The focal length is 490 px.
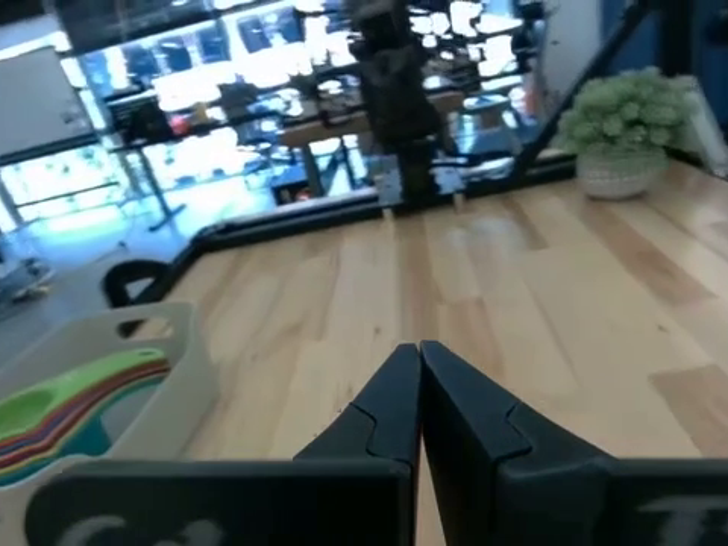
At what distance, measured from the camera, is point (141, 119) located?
374.5 cm

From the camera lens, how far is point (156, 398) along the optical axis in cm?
34.1

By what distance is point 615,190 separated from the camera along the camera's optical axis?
59.0 centimetres

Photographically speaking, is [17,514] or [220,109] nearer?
[17,514]

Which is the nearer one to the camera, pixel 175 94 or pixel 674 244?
pixel 674 244

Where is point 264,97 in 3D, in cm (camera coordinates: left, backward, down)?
(75.2, -372.9, -132.6)

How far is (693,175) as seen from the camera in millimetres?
640

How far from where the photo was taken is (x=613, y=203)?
627mm

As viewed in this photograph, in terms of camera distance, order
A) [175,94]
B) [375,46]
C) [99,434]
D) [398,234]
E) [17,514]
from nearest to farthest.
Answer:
[17,514], [99,434], [375,46], [398,234], [175,94]

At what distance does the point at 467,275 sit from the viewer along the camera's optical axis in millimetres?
541

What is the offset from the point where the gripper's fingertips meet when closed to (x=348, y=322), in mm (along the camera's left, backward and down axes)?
(28, -396, 30)

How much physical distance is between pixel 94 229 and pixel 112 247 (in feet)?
0.651

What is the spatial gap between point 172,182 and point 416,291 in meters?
3.804

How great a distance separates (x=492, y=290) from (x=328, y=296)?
18.8 cm

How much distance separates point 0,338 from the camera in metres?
3.170

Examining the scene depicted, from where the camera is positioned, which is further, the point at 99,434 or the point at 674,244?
the point at 674,244

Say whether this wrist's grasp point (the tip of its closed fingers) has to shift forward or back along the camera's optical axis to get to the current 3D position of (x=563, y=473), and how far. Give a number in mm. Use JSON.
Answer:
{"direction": "back", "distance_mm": 67}

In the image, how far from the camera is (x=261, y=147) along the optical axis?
383.7cm

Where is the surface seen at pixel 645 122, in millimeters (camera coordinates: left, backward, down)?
(-313, -540, -168)

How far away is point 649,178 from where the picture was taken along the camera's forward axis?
1.894 feet

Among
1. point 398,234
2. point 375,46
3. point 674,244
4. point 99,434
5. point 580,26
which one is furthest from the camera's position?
point 580,26

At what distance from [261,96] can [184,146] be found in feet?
2.382

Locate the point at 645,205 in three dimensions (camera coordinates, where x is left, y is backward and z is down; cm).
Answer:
(-34.6, -59.6, -8.3)

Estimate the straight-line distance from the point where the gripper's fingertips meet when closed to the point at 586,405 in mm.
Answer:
270

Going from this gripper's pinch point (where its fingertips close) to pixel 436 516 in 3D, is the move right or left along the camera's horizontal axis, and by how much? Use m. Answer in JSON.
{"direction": "right", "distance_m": 0.029}

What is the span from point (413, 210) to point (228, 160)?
3401 mm

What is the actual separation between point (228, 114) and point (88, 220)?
1.442m
